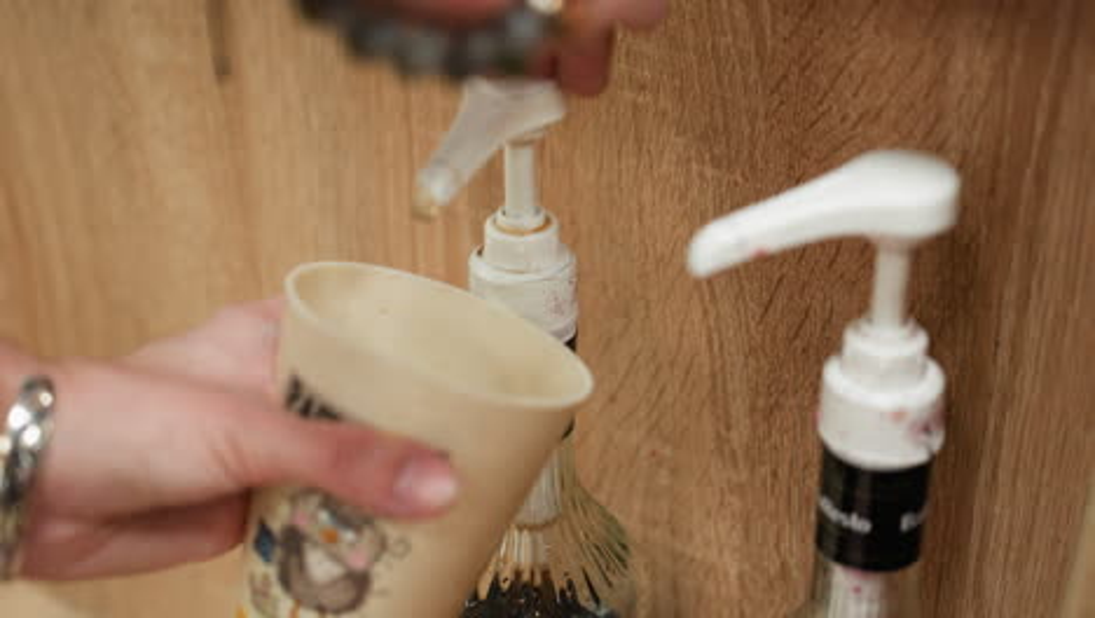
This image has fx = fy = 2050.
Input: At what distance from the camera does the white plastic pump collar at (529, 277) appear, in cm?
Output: 65.3 cm.
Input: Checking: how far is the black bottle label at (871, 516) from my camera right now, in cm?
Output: 59.3 cm.
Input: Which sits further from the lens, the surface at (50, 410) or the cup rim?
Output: The surface at (50, 410).
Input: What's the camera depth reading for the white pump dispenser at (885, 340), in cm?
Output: 58.5 cm.
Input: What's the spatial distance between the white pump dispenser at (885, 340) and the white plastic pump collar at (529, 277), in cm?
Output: 12.4 cm.
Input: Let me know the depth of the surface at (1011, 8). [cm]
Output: 60.6 cm.
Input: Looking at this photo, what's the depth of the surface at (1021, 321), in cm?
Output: 64.0 cm.
